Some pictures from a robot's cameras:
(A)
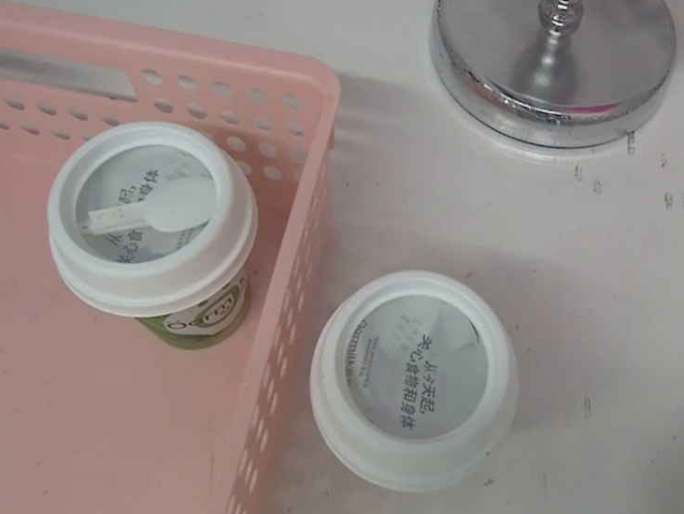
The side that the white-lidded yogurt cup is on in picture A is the left.
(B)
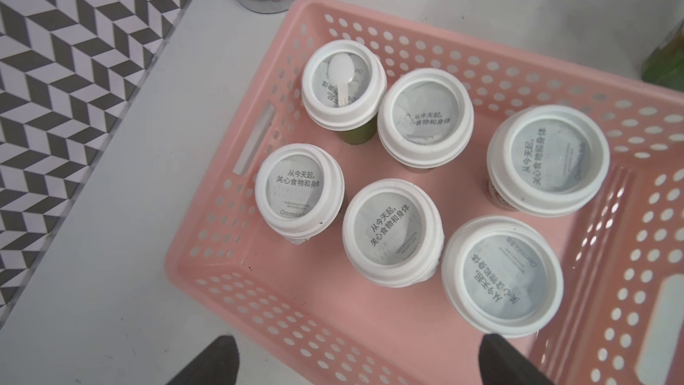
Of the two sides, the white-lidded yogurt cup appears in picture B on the right.
